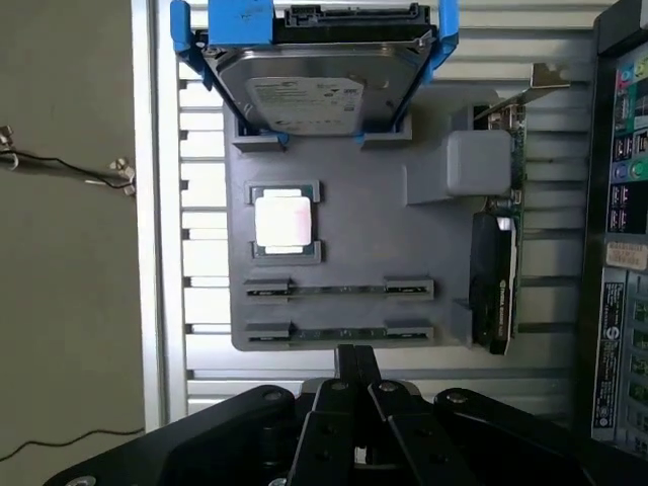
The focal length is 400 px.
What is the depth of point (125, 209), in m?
1.12
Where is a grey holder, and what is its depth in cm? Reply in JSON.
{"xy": [375, 243], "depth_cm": 31.9}
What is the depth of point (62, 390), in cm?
117.8
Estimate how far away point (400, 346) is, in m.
0.32
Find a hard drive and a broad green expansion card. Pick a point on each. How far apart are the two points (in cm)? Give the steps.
Hard drive: at (314, 96), depth ~ 21.8 cm
Broad green expansion card: at (496, 284), depth ~ 25.0 cm
Difference across the image ~ 15.5 cm
Depth difference = 25.0 - 21.8 = 3.2 cm
Distance = sqrt(difference across the image**2 + depth difference**2) = sqrt(15.5**2 + 3.2**2) = 15.8 cm
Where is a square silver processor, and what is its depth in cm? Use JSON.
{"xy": [281, 221], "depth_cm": 30.4}
